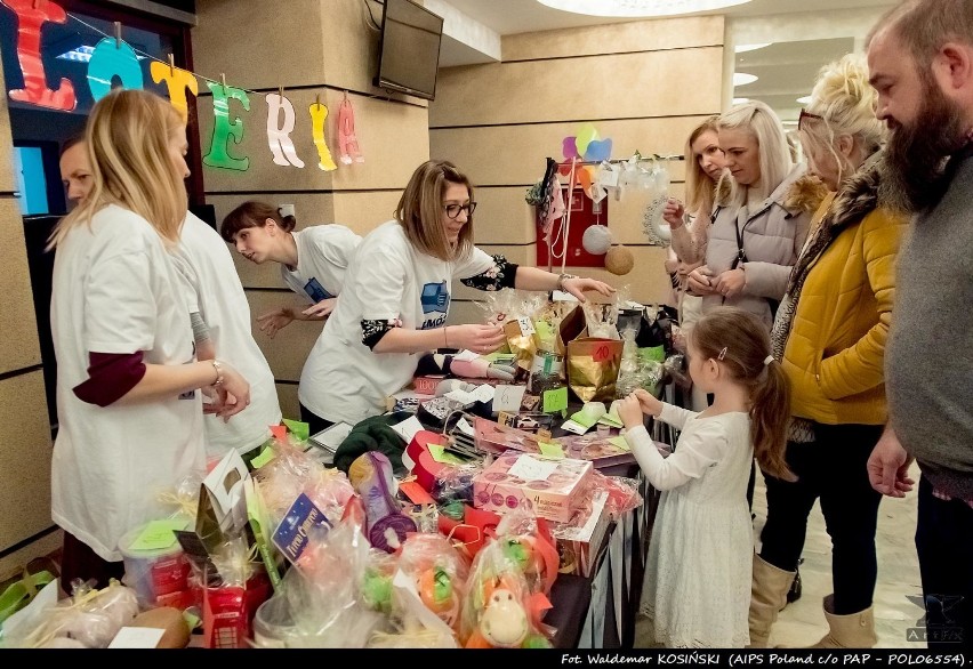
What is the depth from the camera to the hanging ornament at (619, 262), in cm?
439.8
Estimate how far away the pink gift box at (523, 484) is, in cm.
133.5
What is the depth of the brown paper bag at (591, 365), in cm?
210.4
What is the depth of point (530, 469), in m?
1.41
